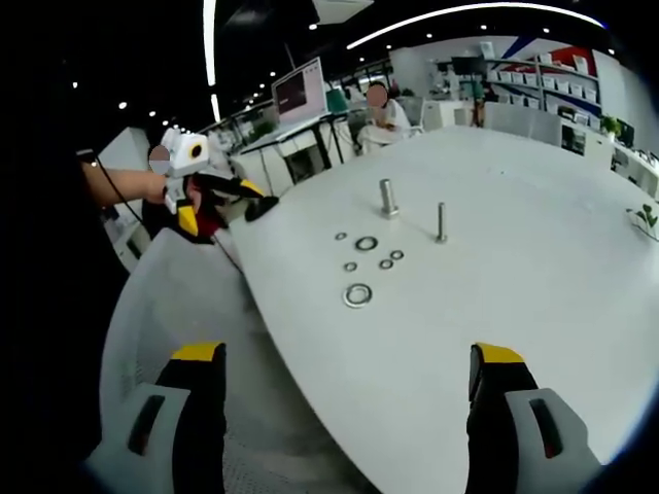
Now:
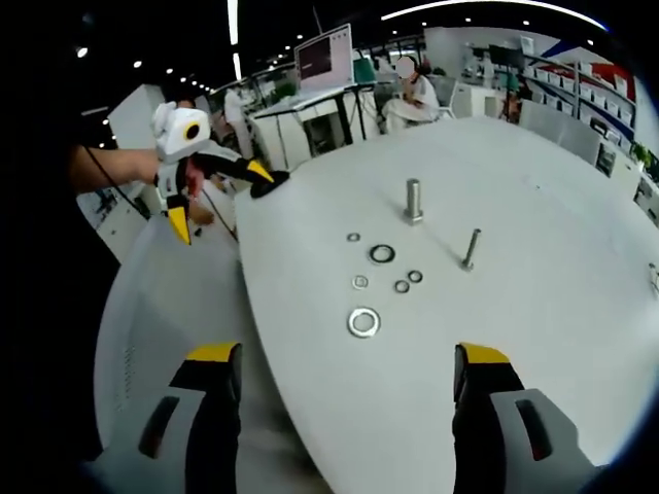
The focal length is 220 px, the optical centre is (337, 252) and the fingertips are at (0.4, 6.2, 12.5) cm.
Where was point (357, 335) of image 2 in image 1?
[351, 306]
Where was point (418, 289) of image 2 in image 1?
[401, 264]
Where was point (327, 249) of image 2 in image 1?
[319, 248]
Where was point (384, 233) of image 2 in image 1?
[366, 228]
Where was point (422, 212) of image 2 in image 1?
[397, 207]
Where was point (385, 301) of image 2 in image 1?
[373, 277]
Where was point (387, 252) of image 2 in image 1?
[371, 242]
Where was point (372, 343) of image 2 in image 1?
[366, 310]
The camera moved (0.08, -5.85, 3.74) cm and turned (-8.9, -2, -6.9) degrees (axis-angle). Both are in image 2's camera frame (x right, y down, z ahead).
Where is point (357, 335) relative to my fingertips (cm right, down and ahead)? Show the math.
Match in image 1: (351, 306)
Lens distortion: small
With the camera's turn undone = (351, 306) rotated by (8.9, 2, 6.9) degrees = (354, 273)
Shift in y = 273 - 335 = -62 px
Pixels from centre = 273 - 252 = 21 px
Depth = (focal length * move down - pixels from centre * move ahead) / shift = (220 * (-5.85) - 21 * 3.74) / (-62) = (-1287 - 78.54) / (-62) = -1365.54 / (-62) = 22.0 cm
Right of the camera: about 2.1 cm
Down from the camera: about 8.9 cm
Offset = (right, down, depth) - fingertips = (2.1, 8.9, 22.0) - (0.4, 6.2, 12.5) = (1.7, 2.7, 9.5) cm
Between the fingers? no
